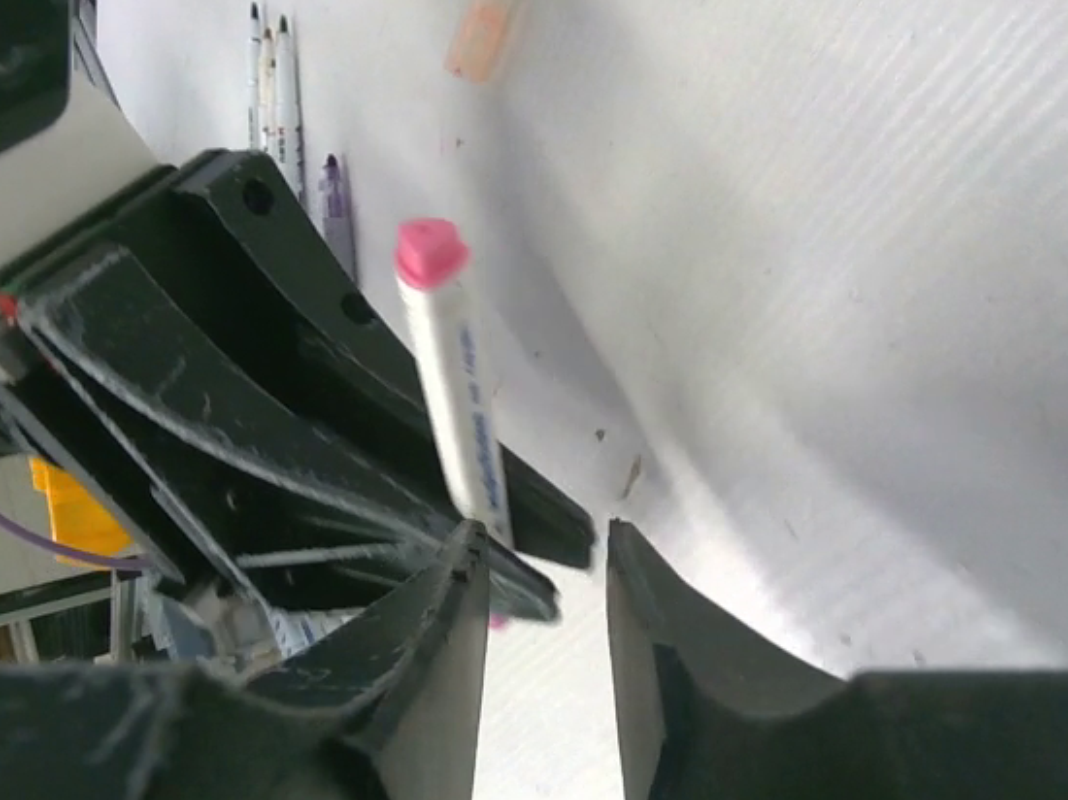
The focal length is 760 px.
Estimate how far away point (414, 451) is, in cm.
18.5
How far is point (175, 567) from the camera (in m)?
0.191
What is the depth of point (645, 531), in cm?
21.2
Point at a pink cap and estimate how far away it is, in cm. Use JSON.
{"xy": [430, 253], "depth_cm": 12.2}
